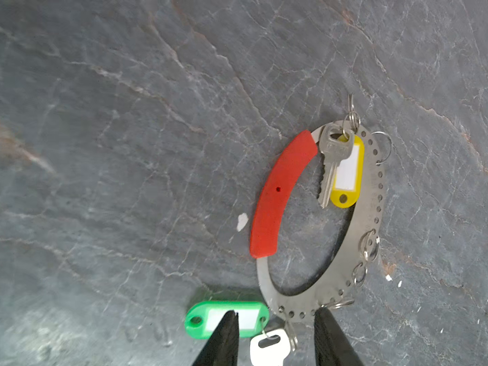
With zero at the image's left edge, would a horizontal ruler reading at the yellow-tagged key near (344, 194) exceed one at the green-tagged key near (206, 314)?
Answer:
Yes.
Which side should I shove the yellow-tagged key near (344, 194) from, left or right, so it slides out of the frame across the more distant side edge?
Answer:
Right.
